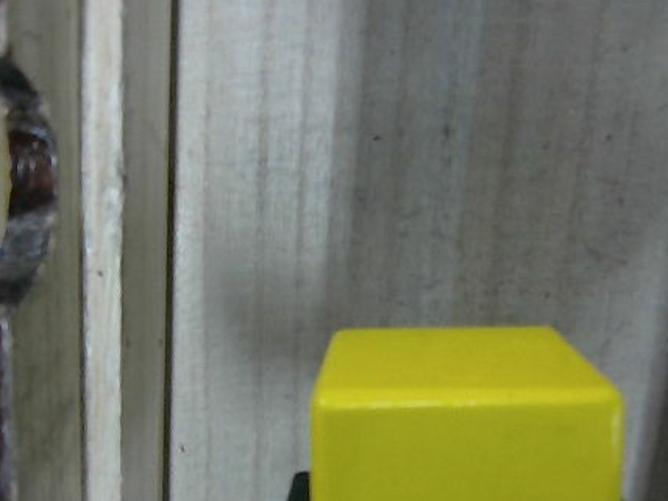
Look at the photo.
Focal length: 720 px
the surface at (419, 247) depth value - 19.3 cm.
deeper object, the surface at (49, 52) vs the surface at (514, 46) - The surface at (514, 46).
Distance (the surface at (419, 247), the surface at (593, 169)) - 5.1 cm.
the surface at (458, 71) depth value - 18.5 cm.
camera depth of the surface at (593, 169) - 18.9 cm.
